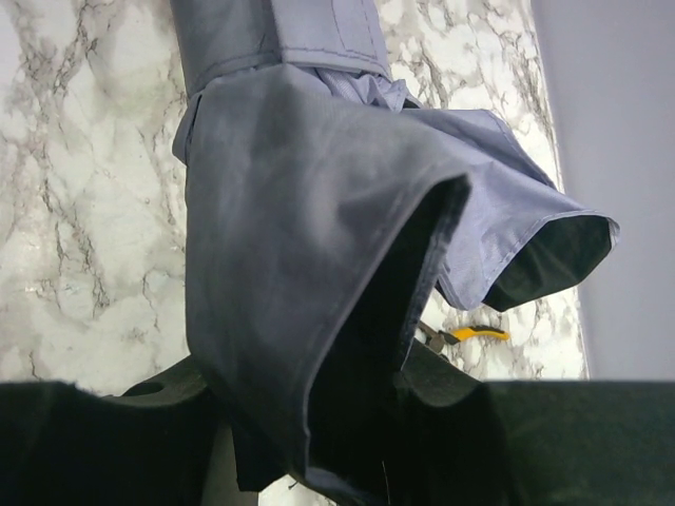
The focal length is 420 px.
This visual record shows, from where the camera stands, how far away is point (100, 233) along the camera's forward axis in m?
0.377

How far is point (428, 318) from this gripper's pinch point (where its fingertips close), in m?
0.363

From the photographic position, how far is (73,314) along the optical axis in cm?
35.9

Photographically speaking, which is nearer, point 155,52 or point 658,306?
point 155,52

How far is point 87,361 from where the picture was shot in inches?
14.05

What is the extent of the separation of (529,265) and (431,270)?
1.51 inches

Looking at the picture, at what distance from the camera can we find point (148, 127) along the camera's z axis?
1.337ft

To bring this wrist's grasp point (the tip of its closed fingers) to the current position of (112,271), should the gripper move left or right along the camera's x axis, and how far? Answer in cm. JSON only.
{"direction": "left", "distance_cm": 20.2}

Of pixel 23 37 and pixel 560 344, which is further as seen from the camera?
pixel 560 344

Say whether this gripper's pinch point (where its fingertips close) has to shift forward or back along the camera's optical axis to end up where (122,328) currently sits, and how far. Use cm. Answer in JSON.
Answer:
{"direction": "forward", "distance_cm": 22.2}

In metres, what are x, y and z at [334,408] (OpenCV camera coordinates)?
(-0.001, 0.030, 0.081)

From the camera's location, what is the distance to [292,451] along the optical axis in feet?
0.246

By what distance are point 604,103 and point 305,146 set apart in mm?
647

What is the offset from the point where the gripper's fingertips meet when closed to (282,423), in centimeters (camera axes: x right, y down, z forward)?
(-0.4, 1.0, -7.7)

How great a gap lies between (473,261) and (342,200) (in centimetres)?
4.1

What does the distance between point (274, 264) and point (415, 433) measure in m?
0.034

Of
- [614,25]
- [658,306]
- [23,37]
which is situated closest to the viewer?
[23,37]

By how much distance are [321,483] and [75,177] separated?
1.306ft

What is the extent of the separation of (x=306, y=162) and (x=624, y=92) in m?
0.636

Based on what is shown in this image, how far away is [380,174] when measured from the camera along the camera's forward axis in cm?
6.7

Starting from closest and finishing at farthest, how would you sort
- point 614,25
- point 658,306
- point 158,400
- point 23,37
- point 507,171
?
point 158,400 < point 507,171 < point 23,37 < point 658,306 < point 614,25

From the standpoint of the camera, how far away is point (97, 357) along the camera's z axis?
36.0cm

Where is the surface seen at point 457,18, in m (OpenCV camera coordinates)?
(0.168, -0.340, 0.588)

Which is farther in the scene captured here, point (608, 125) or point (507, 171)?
point (608, 125)

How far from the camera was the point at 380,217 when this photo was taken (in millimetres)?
66

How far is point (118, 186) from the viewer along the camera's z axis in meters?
0.389

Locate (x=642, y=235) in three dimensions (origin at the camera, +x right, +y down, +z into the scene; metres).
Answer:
(0.384, -0.025, 0.520)
